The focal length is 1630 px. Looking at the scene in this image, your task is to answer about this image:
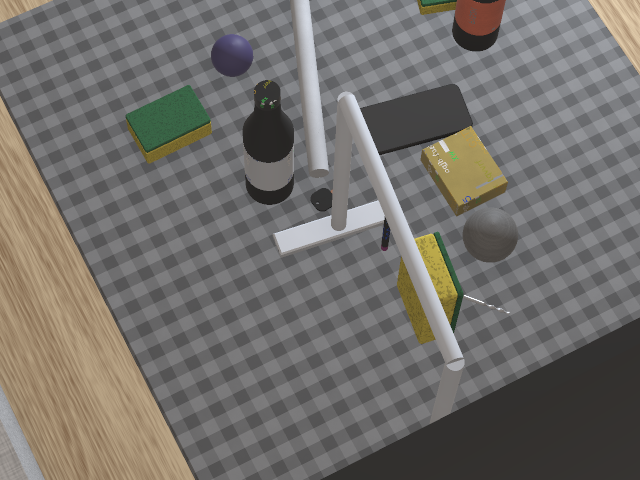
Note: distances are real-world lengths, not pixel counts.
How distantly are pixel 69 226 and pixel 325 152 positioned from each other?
32.7cm

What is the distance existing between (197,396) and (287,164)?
0.961 feet

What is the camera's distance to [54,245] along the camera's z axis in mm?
2808

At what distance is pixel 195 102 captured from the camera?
6.644ft

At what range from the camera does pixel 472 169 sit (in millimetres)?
2000

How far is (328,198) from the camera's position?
2.011 m

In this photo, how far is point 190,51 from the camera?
2097 mm

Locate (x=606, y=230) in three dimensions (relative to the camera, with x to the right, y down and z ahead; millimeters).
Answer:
(352, -12, 2003)

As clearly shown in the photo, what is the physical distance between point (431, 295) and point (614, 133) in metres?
0.558

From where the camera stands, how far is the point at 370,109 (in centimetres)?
205.7

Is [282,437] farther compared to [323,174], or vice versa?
[323,174]

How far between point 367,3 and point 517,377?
543mm

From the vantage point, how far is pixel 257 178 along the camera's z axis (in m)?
1.949

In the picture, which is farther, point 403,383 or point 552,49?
point 552,49

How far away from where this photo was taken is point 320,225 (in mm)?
1986

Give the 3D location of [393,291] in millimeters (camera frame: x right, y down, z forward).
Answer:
(89, 62, 1965)

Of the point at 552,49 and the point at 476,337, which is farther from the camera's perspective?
the point at 552,49

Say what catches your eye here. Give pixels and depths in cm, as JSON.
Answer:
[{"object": "sponge", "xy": [168, 124], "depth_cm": 201.2}]
